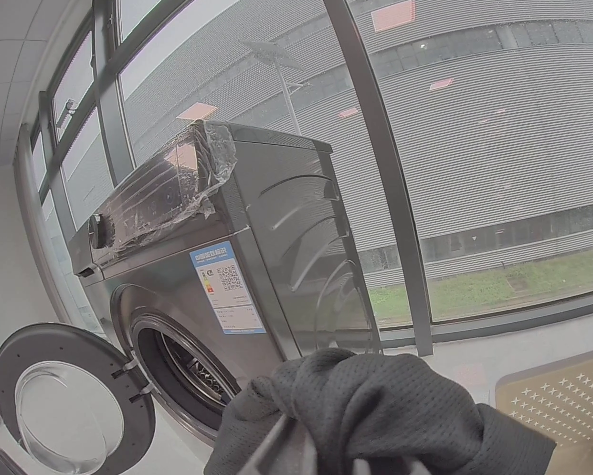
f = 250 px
Looking at pixel column 209, row 108 and pixel column 403, row 342, what sits nearer the lens is pixel column 403, row 342.
The distance from the camera to pixel column 360, row 205 is 90.5 centimetres.
Relative to the camera, pixel column 447, row 46 sits at a depth of 61.5 centimetres.
The camera sees pixel column 484, row 93 at a depth of 61.7 centimetres.
Comparing how far pixel column 247, row 76 and pixel column 470, row 275 are from the camera, the nearer is pixel column 470, row 275.
